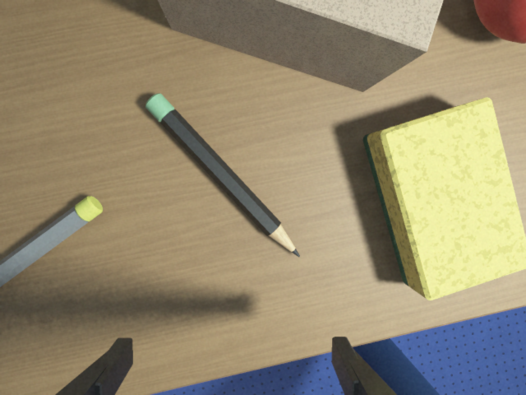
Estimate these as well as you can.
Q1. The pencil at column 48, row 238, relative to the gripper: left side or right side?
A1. left

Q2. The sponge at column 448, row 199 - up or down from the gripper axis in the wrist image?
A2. up

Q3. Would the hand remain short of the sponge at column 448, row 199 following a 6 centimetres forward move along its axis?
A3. no

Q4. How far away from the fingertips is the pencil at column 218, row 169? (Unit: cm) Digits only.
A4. 9

